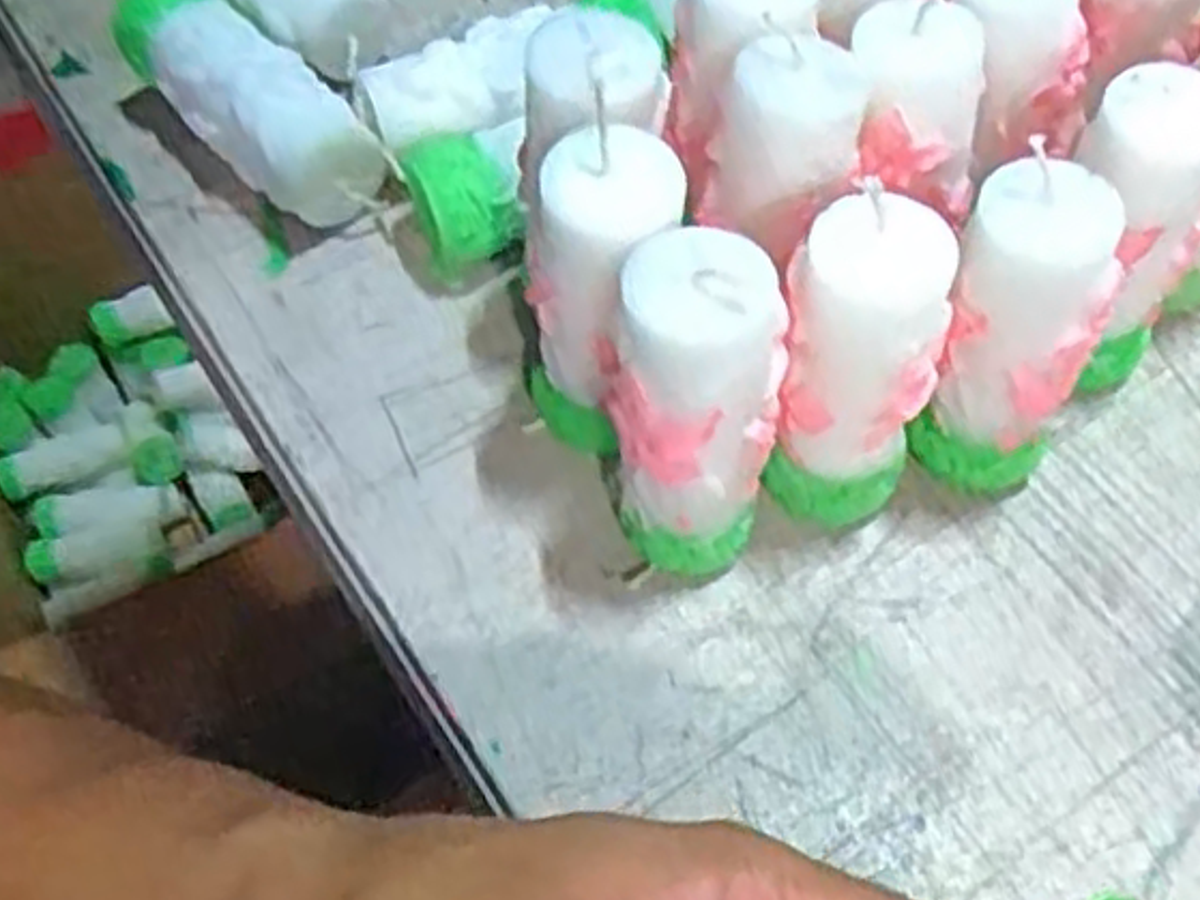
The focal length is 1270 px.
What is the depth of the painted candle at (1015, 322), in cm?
35.6
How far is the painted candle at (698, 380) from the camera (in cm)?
33.6
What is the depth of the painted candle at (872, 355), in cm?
34.7
